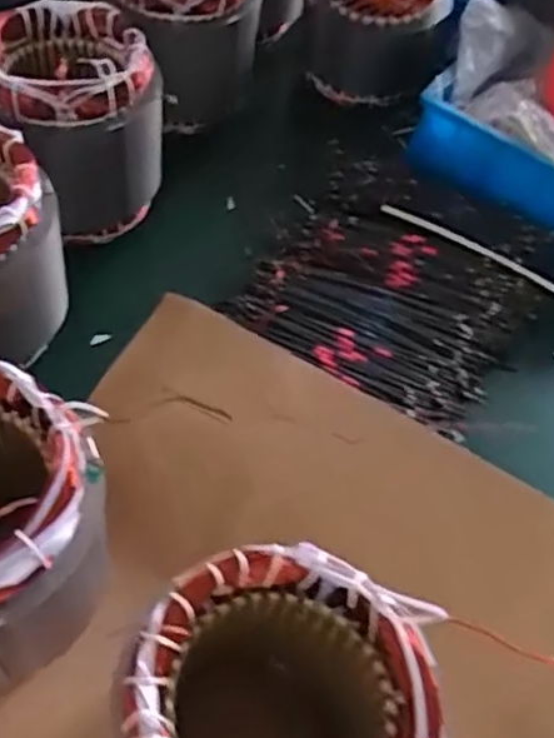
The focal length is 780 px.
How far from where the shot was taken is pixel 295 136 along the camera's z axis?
0.85 m

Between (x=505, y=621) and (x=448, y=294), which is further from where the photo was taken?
(x=448, y=294)

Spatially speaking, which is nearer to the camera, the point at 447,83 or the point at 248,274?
the point at 248,274

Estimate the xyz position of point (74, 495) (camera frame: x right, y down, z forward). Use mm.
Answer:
(-107, 67, 403)

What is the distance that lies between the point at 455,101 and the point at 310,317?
30.3cm

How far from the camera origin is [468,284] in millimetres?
700

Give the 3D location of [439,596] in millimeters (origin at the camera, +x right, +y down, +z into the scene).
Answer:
(114, 161, 567)

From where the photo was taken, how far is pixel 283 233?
73.5cm

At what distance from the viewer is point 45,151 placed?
62.7 centimetres

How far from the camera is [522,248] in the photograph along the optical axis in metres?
0.74

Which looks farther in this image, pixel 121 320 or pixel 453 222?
pixel 453 222

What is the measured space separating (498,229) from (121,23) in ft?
1.28

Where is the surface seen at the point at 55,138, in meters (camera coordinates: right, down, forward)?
(-0.181, -0.189, 0.618)

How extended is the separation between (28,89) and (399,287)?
349 millimetres

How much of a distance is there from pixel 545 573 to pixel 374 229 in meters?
0.34

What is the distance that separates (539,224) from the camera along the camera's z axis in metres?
0.75

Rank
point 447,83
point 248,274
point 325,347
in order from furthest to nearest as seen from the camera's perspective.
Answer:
point 447,83 > point 248,274 > point 325,347

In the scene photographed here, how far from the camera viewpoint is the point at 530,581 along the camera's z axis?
0.55m

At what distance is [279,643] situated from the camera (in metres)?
0.47

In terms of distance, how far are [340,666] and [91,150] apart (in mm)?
439

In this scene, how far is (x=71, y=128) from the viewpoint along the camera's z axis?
2.021 feet

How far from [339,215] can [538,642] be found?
40.2 centimetres

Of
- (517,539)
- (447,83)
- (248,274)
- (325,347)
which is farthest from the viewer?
(447,83)
